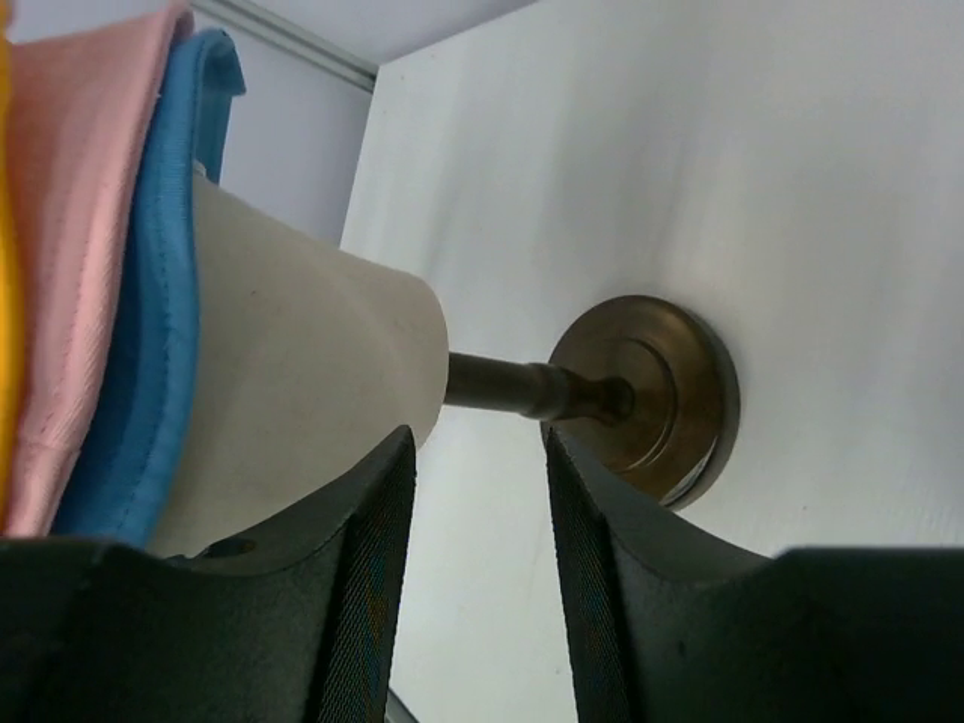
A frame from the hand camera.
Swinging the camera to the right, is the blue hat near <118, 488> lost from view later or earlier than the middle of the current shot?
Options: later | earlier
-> earlier
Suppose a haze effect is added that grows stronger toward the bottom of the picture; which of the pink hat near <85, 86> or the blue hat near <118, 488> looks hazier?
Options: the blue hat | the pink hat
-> the blue hat
